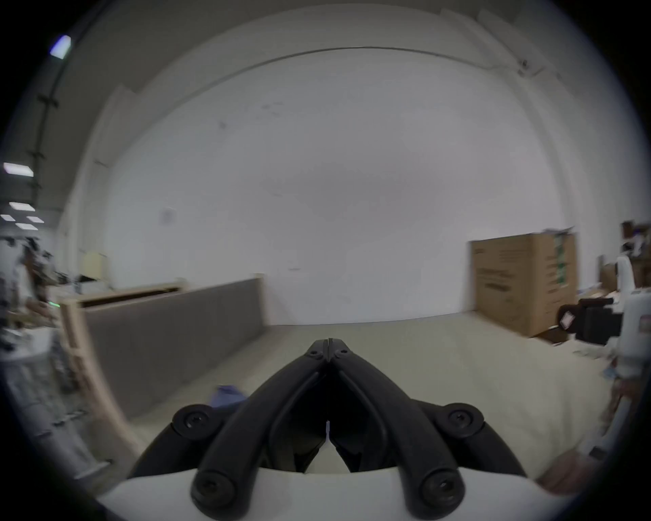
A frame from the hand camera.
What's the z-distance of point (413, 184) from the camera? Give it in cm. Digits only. 117.9
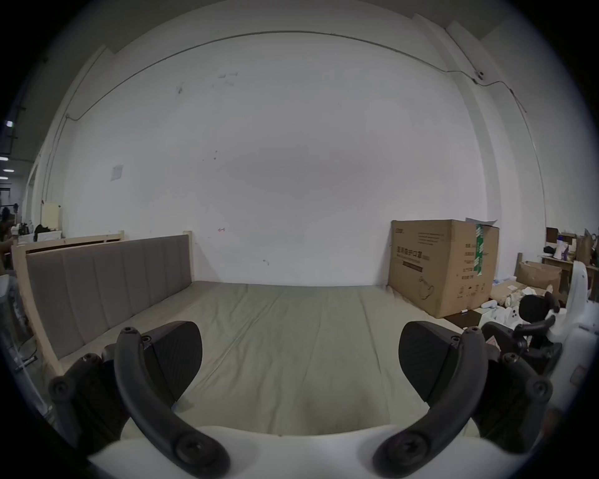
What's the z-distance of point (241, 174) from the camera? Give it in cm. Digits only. 117.0
